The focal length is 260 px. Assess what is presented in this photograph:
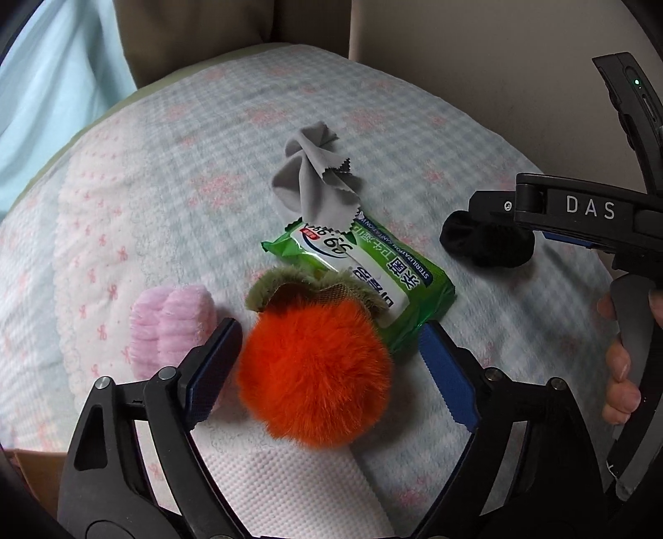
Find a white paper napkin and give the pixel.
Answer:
(286,494)

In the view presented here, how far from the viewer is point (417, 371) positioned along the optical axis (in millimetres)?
141

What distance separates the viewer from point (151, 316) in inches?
4.47

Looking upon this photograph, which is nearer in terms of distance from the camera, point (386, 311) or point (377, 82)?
point (386, 311)

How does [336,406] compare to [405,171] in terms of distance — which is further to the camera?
[405,171]

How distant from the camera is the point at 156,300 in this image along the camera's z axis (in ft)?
0.40

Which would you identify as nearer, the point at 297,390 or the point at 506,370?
the point at 297,390

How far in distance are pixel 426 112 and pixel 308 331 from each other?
0.971ft

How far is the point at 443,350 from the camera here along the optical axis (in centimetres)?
8.7

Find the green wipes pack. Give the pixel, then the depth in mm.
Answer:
(365, 265), 139 mm

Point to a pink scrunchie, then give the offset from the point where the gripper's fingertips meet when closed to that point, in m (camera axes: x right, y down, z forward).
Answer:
(174, 327), offset (-0.083, 0.004, -0.018)

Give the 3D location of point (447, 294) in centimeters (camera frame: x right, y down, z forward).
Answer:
(7.4, 2.6, 15.2)

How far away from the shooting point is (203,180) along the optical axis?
0.21m

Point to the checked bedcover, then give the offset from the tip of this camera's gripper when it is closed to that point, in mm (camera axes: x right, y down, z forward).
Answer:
(174, 174), offset (-161, -116, 86)

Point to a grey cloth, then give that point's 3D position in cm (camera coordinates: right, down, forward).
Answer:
(311, 182), at (-1.4, -4.7, 16.6)

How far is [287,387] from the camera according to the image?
3.39 inches

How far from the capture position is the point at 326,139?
9.11 inches

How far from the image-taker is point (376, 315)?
0.12 m

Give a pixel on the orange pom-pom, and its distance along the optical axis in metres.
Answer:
(315, 377), 0.088 metres

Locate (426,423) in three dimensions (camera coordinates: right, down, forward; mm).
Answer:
(58, 105, 124)

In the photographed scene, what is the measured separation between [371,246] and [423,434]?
12.3cm

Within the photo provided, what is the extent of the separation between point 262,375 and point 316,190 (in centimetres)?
11.8

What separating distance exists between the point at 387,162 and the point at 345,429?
21.2cm
